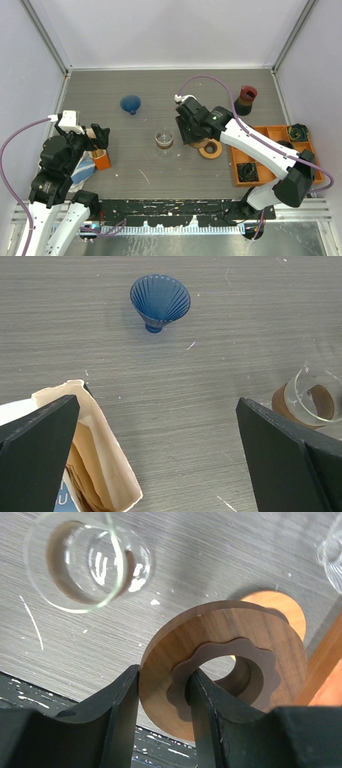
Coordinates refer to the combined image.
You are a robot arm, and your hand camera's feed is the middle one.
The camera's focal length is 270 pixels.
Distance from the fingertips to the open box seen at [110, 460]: 142mm.
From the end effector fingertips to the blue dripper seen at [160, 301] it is 342mm.
